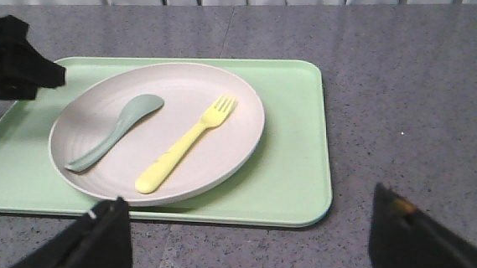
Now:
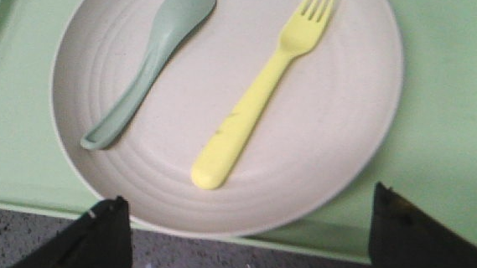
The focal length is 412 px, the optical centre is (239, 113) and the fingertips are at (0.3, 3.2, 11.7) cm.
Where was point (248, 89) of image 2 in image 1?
[177, 141]
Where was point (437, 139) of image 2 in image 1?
[287, 168]
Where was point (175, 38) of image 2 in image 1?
[135, 117]
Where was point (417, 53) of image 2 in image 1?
[279, 129]
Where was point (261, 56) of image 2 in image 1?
[188, 128]
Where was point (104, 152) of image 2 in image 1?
[77, 176]
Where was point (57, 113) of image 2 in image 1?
[53, 149]
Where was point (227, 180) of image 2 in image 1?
[159, 188]
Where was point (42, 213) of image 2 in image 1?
[23, 216]
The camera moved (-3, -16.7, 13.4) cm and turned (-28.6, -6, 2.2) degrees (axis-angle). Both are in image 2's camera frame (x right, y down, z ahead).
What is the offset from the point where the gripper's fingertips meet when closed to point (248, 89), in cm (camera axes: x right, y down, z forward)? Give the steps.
Same point in image 1: (177, 141)
Lens distortion: small
Corrected for the turn = (177, 141) rotated by (28.6, 6, -2.2) degrees = (215, -74)
Parallax in y = -74 - 89 = -163 px
Pixels from centre = -74 - 113 = -187 px
Depth = (focal length * move down - pixels from centre * move ahead) / parallax = (412 * (-16.7) - (-187) * 13.4) / (-163) = (-6880.4 - (-2505.8)) / (-163) = -4374.6 / (-163) = 26.8 cm
Right of the camera = (x - centre x) * depth / focal length = (248 - 239) * 26.8 / 412 = 0.6 cm
Down from the camera = (y - centre y) * depth / focal length = (89 - 113) * 26.8 / 412 = -1.6 cm
Offset = (right, down, depth) - fingertips = (0.6, -1.6, 26.8) - (0.3, 3.2, 11.7) = (0.3, -4.8, 15.1) cm
Between the fingers? no
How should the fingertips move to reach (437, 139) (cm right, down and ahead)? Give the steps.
Same point in image 1: (287, 168)
Lens distortion: small
Corrected for the turn = (287, 168) rotated by (28.6, 6, -2.2) degrees = (335, -49)
Parallax in y = -49 - 139 = -188 px
Pixels from centre = -49 - 113 = -162 px
Depth = (focal length * move down - pixels from centre * move ahead) / parallax = (412 * (-16.7) - (-162) * 13.4) / (-188) = (-6880.4 - (-2170.8)) / (-188) = -4709.6 / (-188) = 25.1 cm
Right of the camera ~ 11.9 cm
Down from the camera ~ 1.6 cm
Offset = (right, down, depth) - fingertips = (11.9, 1.6, 25.1) - (0.3, 3.2, 11.7) = (11.6, -1.6, 13.4) cm
Between the fingers? no
